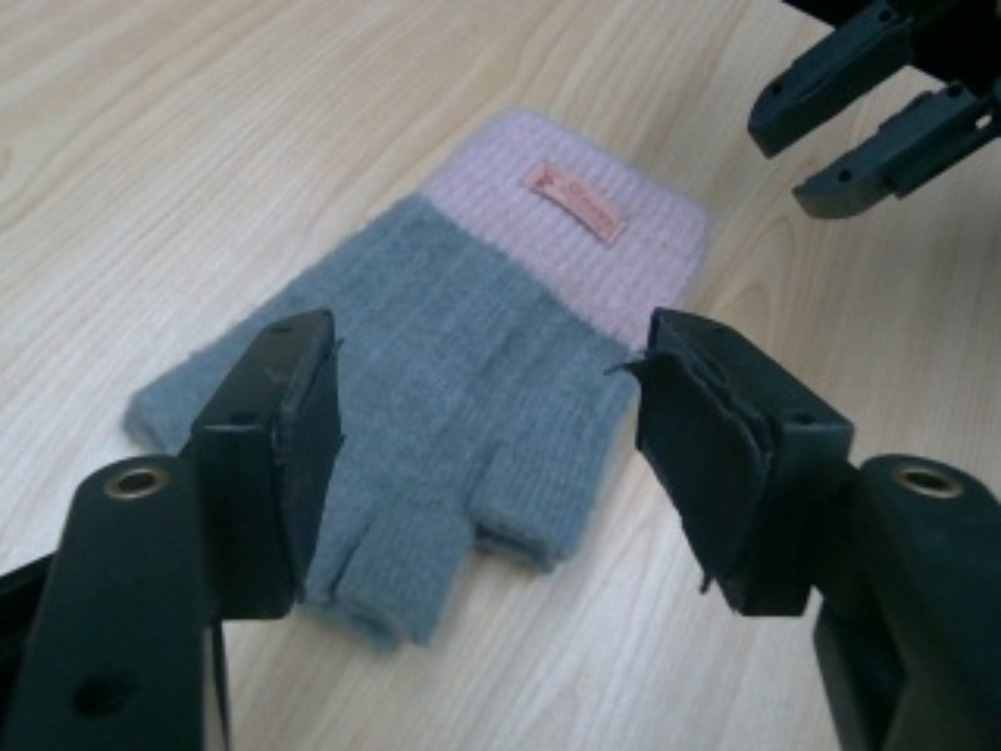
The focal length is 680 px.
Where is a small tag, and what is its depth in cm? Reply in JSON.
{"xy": [561, 186], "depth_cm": 19.6}
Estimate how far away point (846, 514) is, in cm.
7.3
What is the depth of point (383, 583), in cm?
16.3
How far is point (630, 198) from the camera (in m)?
0.198
